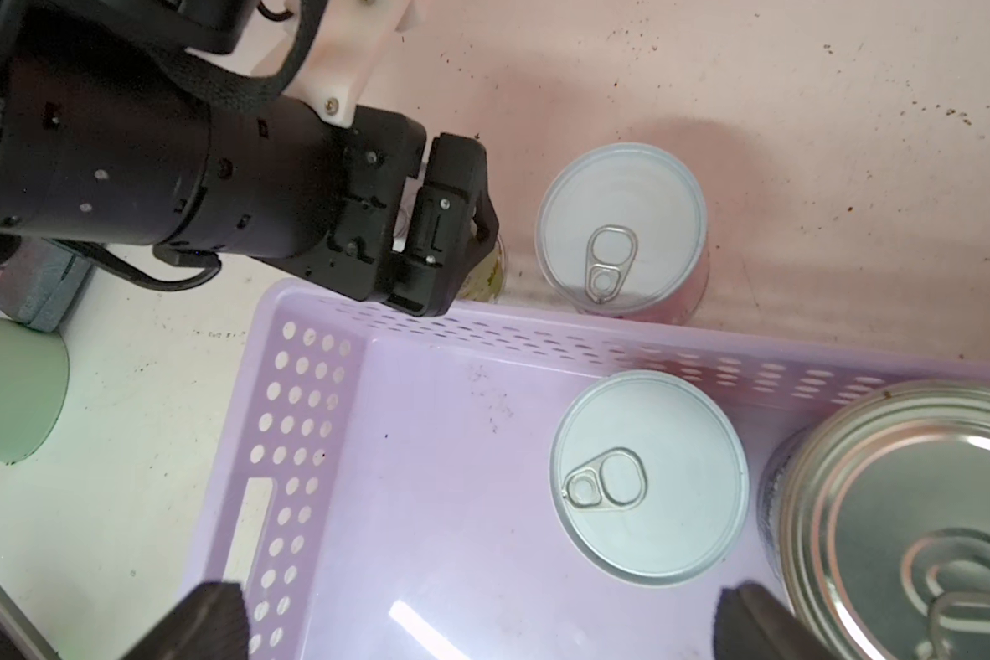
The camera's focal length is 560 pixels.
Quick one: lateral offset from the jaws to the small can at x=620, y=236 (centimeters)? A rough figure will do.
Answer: It's 6 centimeters right.
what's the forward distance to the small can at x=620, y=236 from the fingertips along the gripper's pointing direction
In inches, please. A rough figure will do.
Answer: I'd say 7 inches.
